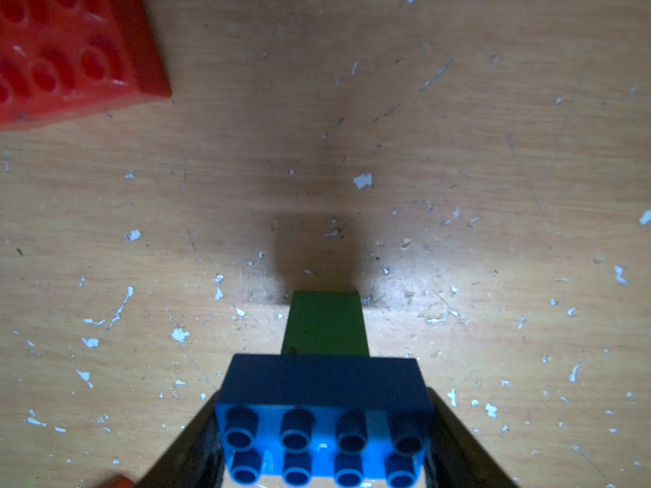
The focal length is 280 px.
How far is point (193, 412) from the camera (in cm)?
16.2
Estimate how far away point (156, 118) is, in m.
0.101
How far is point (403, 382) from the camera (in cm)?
8.5
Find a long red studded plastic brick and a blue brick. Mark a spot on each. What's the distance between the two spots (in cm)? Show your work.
Long red studded plastic brick: at (33, 61), depth ≈ 8.1 cm
Blue brick: at (317, 417), depth ≈ 7.9 cm
Offset across the image ≈ 12.8 cm
Depth offset = 8.1 - 7.9 = 0.2 cm
Distance = sqrt(offset across the image^2 + depth offset^2) = sqrt(12.8^2 + 0.2^2) = 12.8 cm
